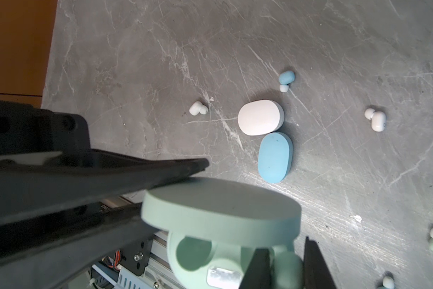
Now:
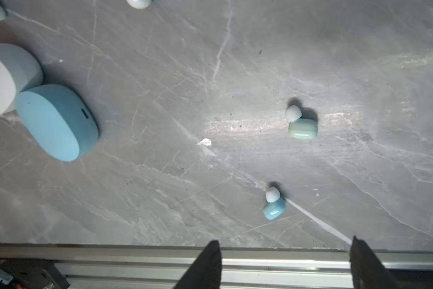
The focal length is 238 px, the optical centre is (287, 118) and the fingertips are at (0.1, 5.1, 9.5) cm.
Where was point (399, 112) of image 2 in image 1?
out of view
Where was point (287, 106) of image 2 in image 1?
[432, 226]
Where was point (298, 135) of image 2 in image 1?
out of view
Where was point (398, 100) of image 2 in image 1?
out of view
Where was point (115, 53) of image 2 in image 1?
[336, 138]
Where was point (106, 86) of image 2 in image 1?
[315, 151]
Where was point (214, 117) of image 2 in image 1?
[374, 206]
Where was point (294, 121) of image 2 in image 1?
out of view
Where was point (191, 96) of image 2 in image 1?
[367, 185]
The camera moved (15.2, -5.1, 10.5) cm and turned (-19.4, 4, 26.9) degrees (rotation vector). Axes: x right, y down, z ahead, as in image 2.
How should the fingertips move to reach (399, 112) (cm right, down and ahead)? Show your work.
Match in image 1: out of view, so can't triangulate
Estimated depth ≈ 16.8 cm
Right of the camera = (x - centre x) × depth / focal length = (399 - 287) × 16.8 / 238 = 7.9 cm
Down from the camera = (y - centre y) × depth / focal length = (112 - 118) × 16.8 / 238 = -0.4 cm
Offset = (right, down, depth) - fingertips = (7.9, -0.4, 16.8) - (0.1, 5.1, 9.5) = (7.8, -5.5, 7.3) cm
Between the fingers? no
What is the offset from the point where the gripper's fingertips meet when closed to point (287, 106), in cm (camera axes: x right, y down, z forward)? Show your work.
Match in image 1: (432, 226)
Lens distortion: small
With the camera's turn undone = (432, 226) rotated by (19.4, -4, -26.9) degrees = (417, 74)
Parallax in x = 417 - 287 = 130 px
Pixels from centre = 417 - 287 = 130 px
Depth = (focal length × move right - pixels from centre × move ahead) / parallax = (238 × 15.2 - 130 × 10.5) / 130 = (3617.6 - 1365) / 130 = 2252.6 / 130 = 17.3 cm
Right of the camera = (x - centre x) × depth / focal length = (287 - 287) × 17.3 / 238 = 0.0 cm
Down from the camera = (y - centre y) × depth / focal length = (106 - 118) × 17.3 / 238 = -0.9 cm
Offset = (right, down, depth) - fingertips = (0.0, -0.9, 17.3) - (0.1, 5.1, 9.5) = (-0.1, -6.0, 7.8) cm
Between the fingers? no
